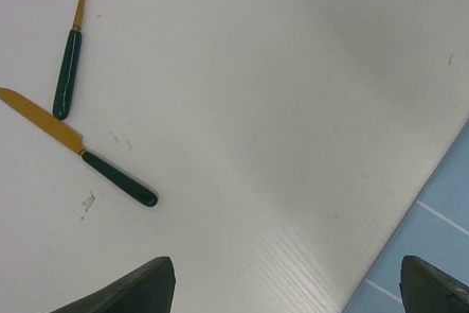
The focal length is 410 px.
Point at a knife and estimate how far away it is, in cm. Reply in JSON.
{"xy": [55, 127], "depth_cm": 38.8}
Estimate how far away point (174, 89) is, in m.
0.377
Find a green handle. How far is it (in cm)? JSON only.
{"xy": [71, 53], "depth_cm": 37.8}
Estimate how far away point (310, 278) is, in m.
0.377
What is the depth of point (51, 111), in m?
0.389
